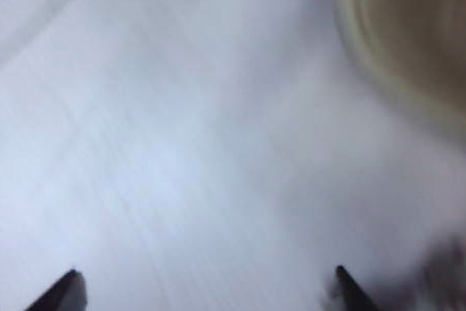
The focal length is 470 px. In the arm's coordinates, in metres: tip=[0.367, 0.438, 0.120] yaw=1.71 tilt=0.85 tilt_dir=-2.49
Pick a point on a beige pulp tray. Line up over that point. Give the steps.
Beige pulp tray: at (424, 21)
Going straight down, the gripper lands at: (337, 232)
Error right in the image ≈ 0.032 m
Error up in the image ≈ 0.067 m
Image right, in the arm's axes = (cos(yaw), sin(yaw)) = (cos(1.71), sin(1.71)) = (-0.139, 0.990)
Image up, in the arm's axes = (-sin(yaw), cos(yaw)) = (-0.990, -0.139)
Move = error right × image right + error up × image up = 0.032 × (-0.139, 0.990) + 0.067 × (-0.990, -0.139) = (-0.071, 0.022) m
New position = tip + move = (0.367, 0.438) + (-0.071, 0.022) = (0.296, 0.460) m
Length of the move = √((-0.071)² + 0.022²) = 0.074 m
Lined up already (within 0.02 m)? 0.074 ≥ 0.02, so no
